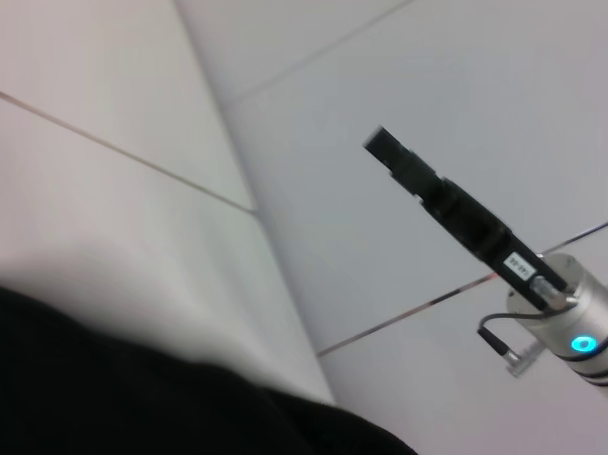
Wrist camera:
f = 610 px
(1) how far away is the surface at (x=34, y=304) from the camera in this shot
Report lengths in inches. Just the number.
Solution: 12.5
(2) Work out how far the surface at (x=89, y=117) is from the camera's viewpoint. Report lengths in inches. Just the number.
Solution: 19.2
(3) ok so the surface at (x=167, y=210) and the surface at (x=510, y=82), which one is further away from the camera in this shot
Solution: surface at (x=510, y=82)
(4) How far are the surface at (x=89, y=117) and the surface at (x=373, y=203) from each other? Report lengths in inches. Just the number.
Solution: 15.2
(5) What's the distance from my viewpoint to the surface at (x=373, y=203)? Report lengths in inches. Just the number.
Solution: 30.4
